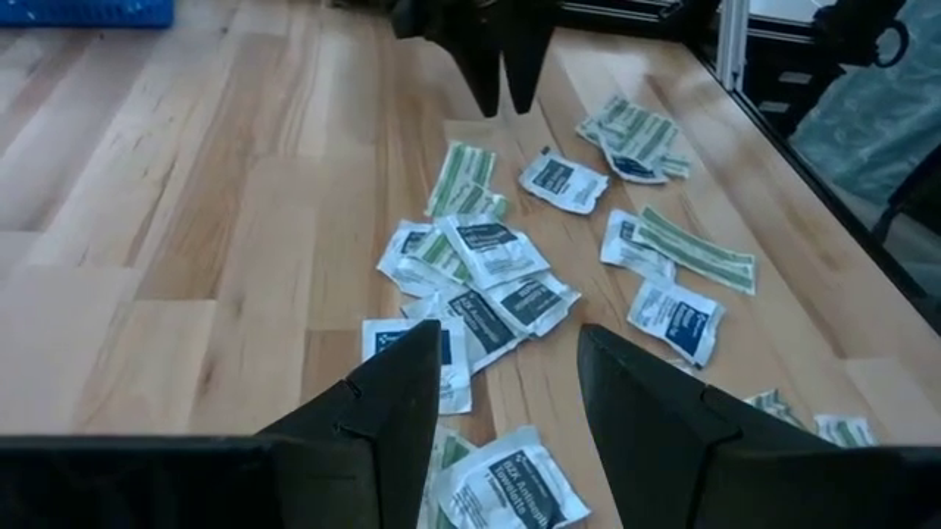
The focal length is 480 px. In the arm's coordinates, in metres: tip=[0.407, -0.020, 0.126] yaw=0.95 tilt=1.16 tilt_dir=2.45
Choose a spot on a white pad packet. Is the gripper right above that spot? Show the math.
White pad packet: at (502, 490)
Spot straight below the gripper: (453, 526)
Error right in the image ≈ 0.020 m
Error up in the image ≈ 0.014 m
Image right, in the arm's axes = (cos(yaw), sin(yaw)) = (cos(0.95), sin(0.95)) = (0.582, 0.813)
Image up, in the arm's axes = (-sin(yaw), cos(yaw)) = (-0.813, 0.582)
Move = error right × image right + error up × image up = 0.020 × (0.582, 0.813) + 0.014 × (-0.813, 0.582) = (0.000, 0.024) m
Goal = tip + move = (0.407, -0.020) + (0.000, 0.024) = (0.407, 0.004) m
Distance to move = √(0.000² + 0.024²) = 0.024 m
Lined up (within 0.02 m)? 0.024 ≥ 0.02, so no
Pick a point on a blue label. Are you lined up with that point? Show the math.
Blue label: at (687, 322)
Spot straight below the gripper: (453, 526)
Error right in the image ≈ 0.135 m
Error up in the image ≈ 0.116 m
Image right, in the arm's axes = (cos(yaw), sin(yaw)) = (cos(0.95), sin(0.95)) = (0.582, 0.813)
Image up, in the arm's axes = (-sin(yaw), cos(yaw)) = (-0.813, 0.582)
Move = error right × image right + error up × image up = 0.135 × (0.582, 0.813) + 0.116 × (-0.813, 0.582) = (-0.016, 0.177) m
Goal = tip + move = (0.407, -0.020) + (-0.016, 0.177) = (0.391, 0.157) m
Distance to move = √((-0.016)² + 0.177²) = 0.178 m
Lined up (within 0.02 m)? 0.178 ≥ 0.02, so no
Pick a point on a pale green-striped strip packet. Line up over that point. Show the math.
Pale green-striped strip packet: at (468, 160)
Spot straight below the gripper: (453, 526)
Error right in the image ≈ 0.000 m
Error up in the image ≈ 0.237 m
Image right, in the arm's axes = (cos(yaw), sin(yaw)) = (cos(0.95), sin(0.95)) = (0.582, 0.813)
Image up, in the arm's axes = (-sin(yaw), cos(yaw)) = (-0.813, 0.582)
Move = error right × image right + error up × image up = 0.000 × (0.582, 0.813) + 0.237 × (-0.813, 0.582) = (-0.193, 0.138) m
Goal = tip + move = (0.407, -0.020) + (-0.193, 0.138) = (0.214, 0.118) m
Distance to move = √((-0.193)² + 0.138²) = 0.237 m
Lined up already (within 0.02 m)? 0.237 ≥ 0.02, so no
